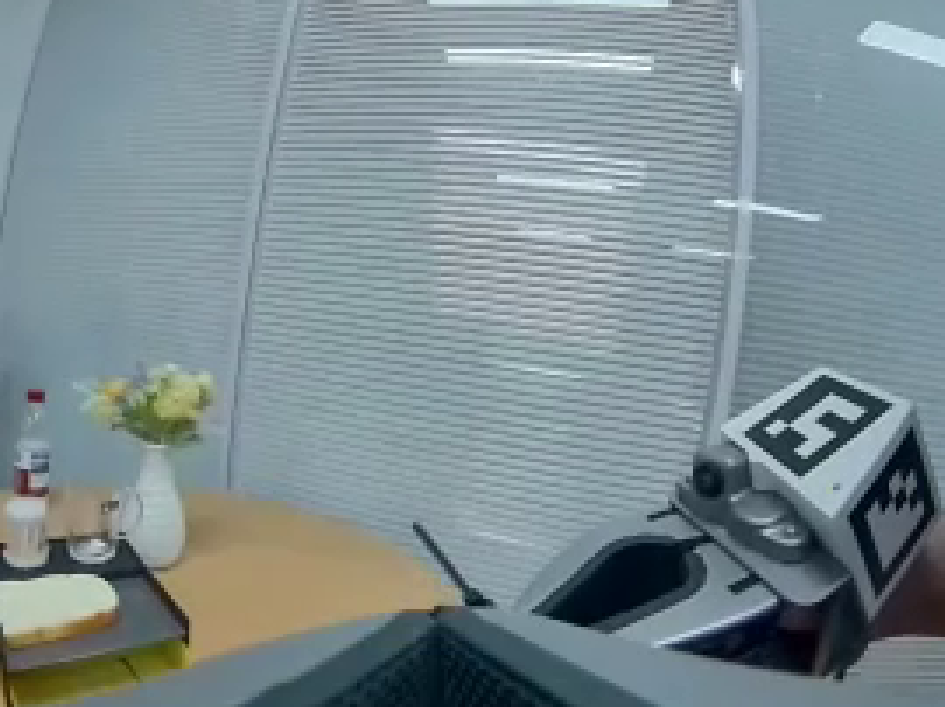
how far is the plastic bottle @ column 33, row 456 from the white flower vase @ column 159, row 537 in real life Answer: Roughly 31.6 cm in a straight line.
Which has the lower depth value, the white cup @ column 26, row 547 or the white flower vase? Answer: The white cup is closer.
